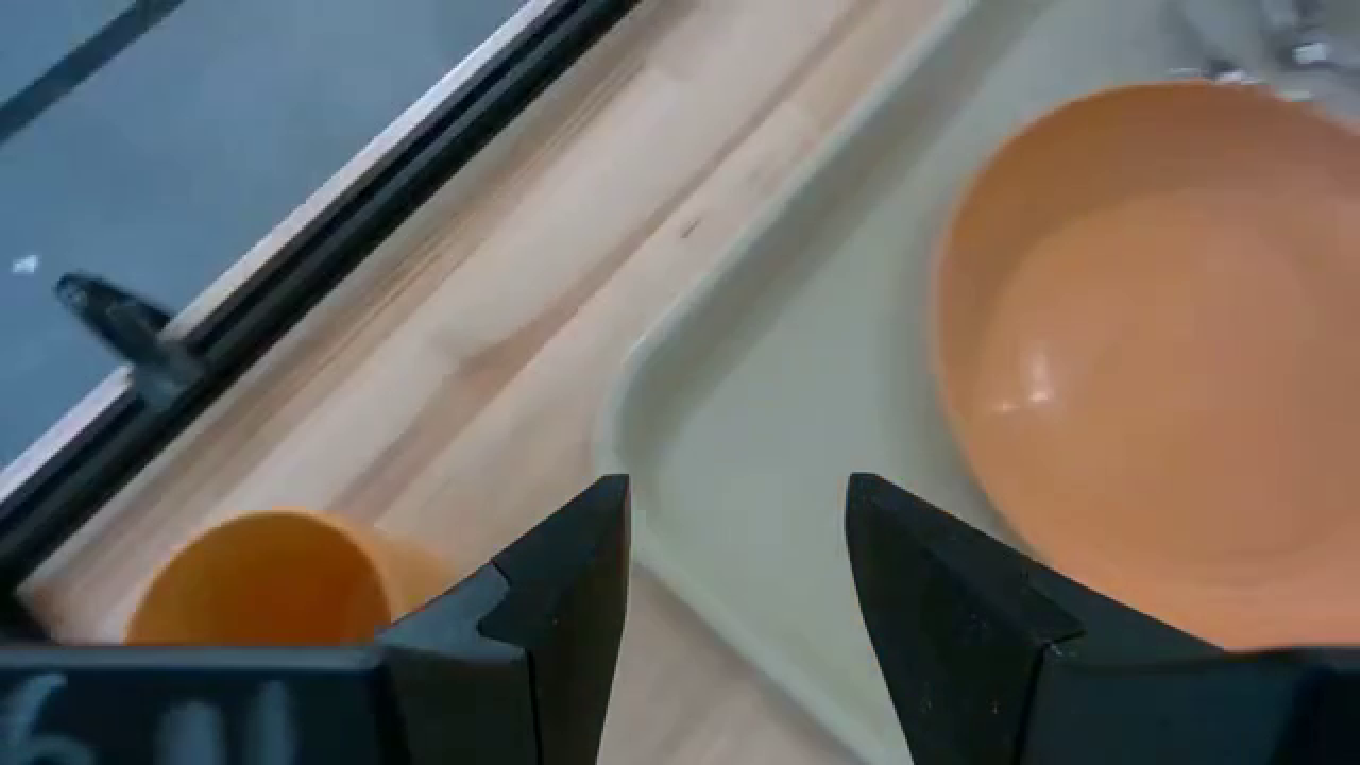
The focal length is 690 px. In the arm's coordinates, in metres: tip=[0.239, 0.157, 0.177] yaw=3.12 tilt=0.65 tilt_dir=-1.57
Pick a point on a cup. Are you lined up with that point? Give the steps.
Cup: pixel (262, 581)
Spot straight below the gripper: (721, 568)
Offset right in the image ≈ -0.153 m
Offset up in the image ≈ -0.007 m
Image right, in the arm's axes = (cos(yaw), sin(yaw)) = (cos(3.12), sin(3.12)) = (-1.000, 0.022)
Image up, in the arm's axes = (-sin(yaw), cos(yaw)) = (-0.022, -1.000)
Move = offset right * image right + offset up * image up = -0.153 * (-1.000, 0.022) + (-0.007) * (-0.022, -1.000) = (0.153, 0.004) m
Target = tip + move = (0.239, 0.157) + (0.153, 0.004) = (0.392, 0.161) m
Length of the move = sqrt(0.153^2 + 0.004^2) = 0.153 m
Lined up (within 0.02 m)? 0.153 >= 0.02, so no
